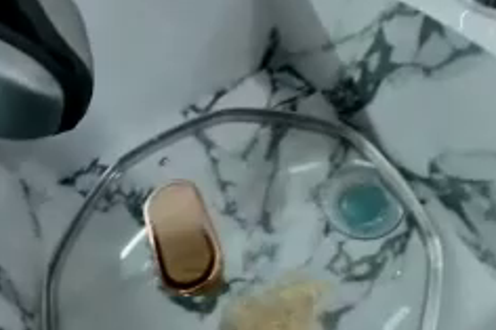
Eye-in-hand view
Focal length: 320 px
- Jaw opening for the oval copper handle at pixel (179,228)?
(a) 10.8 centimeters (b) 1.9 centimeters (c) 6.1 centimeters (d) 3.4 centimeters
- d
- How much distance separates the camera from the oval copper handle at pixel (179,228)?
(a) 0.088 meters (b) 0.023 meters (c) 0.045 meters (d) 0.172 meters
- d
